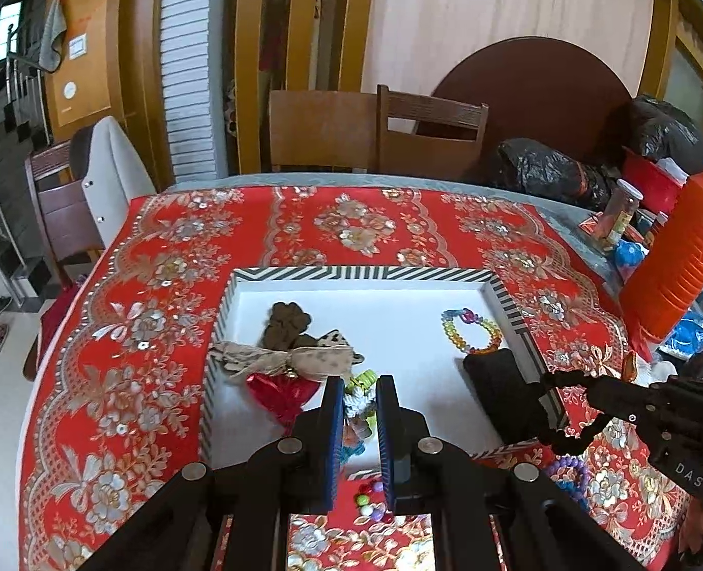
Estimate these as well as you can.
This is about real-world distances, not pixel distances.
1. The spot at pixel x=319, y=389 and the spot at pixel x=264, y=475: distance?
approx. 22 cm
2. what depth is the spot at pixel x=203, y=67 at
approx. 77 cm
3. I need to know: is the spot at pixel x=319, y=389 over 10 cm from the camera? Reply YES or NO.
YES
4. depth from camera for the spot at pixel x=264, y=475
approx. 6 cm
